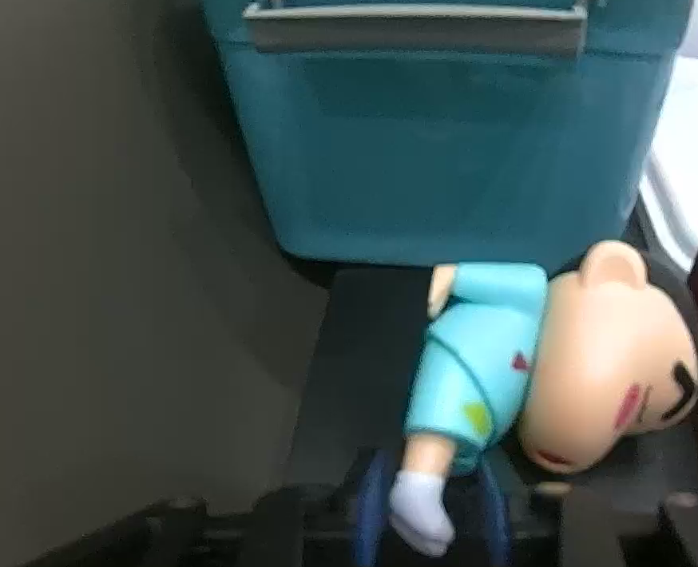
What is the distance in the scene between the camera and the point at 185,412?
0.607 ft

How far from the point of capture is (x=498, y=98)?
18.5 cm

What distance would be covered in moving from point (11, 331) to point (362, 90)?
134 millimetres

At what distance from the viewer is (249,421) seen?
8.63 inches

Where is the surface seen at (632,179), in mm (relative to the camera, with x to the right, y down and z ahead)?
(107, -42, 205)

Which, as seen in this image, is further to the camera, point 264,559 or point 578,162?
point 578,162

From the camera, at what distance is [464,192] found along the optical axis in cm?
21.8

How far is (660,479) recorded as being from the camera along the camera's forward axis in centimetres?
16.9

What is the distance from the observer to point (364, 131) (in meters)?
0.208

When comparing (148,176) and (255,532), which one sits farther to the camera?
(148,176)

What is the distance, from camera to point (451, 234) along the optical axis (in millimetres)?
236

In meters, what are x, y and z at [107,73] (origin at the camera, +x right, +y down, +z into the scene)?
(-0.079, -0.067, 0.170)

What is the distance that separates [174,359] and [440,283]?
8.9cm

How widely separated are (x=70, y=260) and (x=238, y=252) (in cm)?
9.9

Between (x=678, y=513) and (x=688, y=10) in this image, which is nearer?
(x=678, y=513)

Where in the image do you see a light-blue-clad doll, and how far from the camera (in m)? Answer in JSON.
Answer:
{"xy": [514, 367], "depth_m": 0.148}

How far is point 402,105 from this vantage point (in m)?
0.196

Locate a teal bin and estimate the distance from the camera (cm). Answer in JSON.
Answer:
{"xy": [434, 80], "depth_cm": 18.6}

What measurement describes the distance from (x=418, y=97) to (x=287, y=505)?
14.2 cm
